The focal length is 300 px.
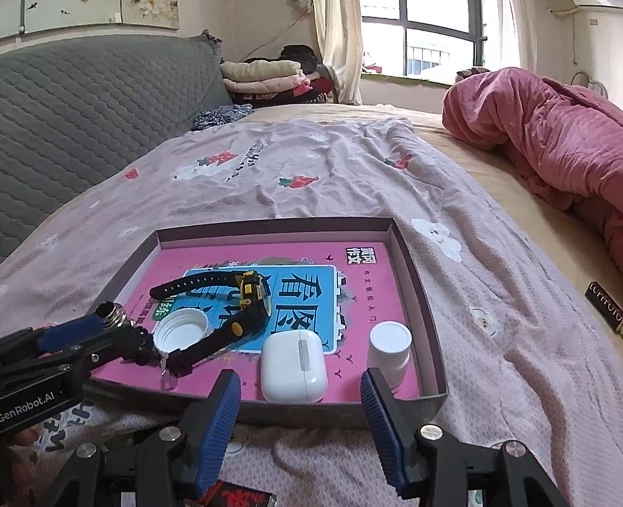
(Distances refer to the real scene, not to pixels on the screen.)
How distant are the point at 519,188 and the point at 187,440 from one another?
777 mm

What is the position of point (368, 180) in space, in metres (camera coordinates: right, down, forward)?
(0.106, -0.137, 0.534)

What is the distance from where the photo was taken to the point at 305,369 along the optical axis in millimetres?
178

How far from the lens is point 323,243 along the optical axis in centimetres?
34.7

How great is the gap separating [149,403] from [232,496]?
8.9 centimetres

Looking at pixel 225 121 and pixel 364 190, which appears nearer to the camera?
pixel 364 190

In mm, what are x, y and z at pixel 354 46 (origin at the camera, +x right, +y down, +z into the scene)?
(371, -1801, 2074)

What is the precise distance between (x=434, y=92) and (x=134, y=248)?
298.2 centimetres

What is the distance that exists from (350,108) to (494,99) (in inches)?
36.88

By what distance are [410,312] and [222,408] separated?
187 millimetres

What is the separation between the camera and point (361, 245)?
0.340m

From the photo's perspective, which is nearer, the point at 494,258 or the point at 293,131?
the point at 494,258

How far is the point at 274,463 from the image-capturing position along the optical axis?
153 mm

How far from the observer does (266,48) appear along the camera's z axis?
7.202ft

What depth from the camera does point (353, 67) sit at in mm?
2168

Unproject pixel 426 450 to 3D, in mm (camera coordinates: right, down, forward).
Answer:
(33, 53, 64)

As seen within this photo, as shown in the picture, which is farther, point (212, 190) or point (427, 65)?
point (427, 65)

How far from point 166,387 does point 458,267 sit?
1.035 feet

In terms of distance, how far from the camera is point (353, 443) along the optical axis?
162 millimetres

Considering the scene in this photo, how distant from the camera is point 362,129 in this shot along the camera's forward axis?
0.865 m

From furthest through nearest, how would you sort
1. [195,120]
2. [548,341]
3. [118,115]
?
[195,120], [118,115], [548,341]

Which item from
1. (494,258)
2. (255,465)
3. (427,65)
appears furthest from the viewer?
(427,65)

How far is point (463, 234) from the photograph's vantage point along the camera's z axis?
37.5 cm
